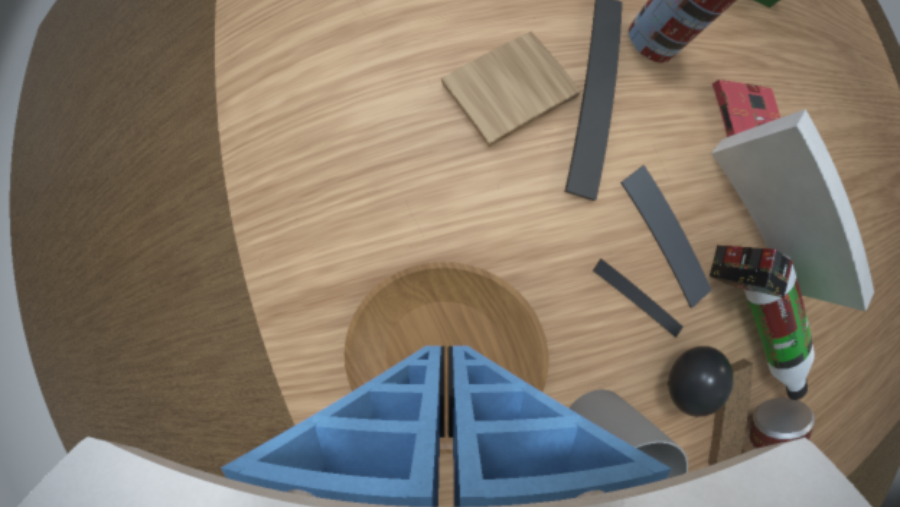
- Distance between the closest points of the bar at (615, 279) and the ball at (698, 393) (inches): 0.6
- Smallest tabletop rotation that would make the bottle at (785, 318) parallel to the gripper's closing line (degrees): 52
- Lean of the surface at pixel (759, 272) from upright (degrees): 0
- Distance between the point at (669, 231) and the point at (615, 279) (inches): 2.8
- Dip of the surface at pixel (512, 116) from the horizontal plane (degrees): 0
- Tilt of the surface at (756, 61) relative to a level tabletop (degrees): 0
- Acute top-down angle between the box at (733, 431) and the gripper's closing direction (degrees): 77
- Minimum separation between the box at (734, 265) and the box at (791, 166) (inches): 1.8
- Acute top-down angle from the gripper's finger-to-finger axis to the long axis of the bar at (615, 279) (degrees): 33
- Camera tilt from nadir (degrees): 5
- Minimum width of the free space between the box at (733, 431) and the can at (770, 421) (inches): 0.4
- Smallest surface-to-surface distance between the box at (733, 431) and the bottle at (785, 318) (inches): 0.8
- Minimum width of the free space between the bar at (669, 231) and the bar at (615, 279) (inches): 0.8
